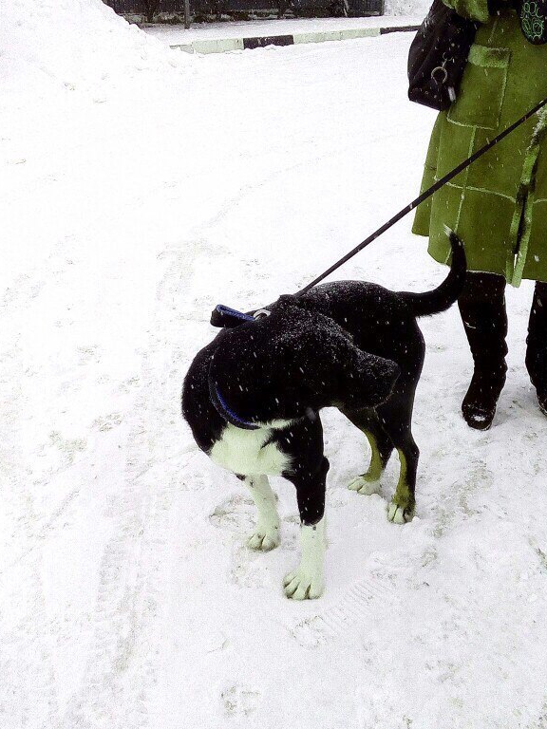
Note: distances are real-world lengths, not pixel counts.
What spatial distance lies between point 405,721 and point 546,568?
2.24 feet

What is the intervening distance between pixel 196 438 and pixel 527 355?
1.54 meters

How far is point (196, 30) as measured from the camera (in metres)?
12.6

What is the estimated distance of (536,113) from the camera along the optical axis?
2089mm

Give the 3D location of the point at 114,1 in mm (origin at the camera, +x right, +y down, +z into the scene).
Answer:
(-3291, -7538, 13495)

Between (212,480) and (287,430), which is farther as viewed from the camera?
(212,480)

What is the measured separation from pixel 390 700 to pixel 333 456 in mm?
980

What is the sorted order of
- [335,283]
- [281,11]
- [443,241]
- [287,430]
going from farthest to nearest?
[281,11] > [443,241] > [335,283] > [287,430]

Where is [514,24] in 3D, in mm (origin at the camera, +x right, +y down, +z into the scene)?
(780, -1103, 2046)

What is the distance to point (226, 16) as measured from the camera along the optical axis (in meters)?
14.8

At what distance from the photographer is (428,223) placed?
261 cm

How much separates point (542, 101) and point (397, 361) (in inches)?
38.2

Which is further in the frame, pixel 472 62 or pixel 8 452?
pixel 8 452

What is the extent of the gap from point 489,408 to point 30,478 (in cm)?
178

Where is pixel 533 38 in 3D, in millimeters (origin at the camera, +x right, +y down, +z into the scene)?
(803, -1008, 1950)

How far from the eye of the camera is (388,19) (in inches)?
580

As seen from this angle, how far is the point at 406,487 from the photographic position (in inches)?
86.1

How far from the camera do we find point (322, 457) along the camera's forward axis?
70.8 inches

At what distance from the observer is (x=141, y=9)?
45.5 feet

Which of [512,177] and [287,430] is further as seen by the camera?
[512,177]

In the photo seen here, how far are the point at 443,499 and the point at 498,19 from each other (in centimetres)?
162

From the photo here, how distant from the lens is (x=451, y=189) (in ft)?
7.65

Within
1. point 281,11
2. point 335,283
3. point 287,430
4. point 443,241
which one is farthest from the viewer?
point 281,11
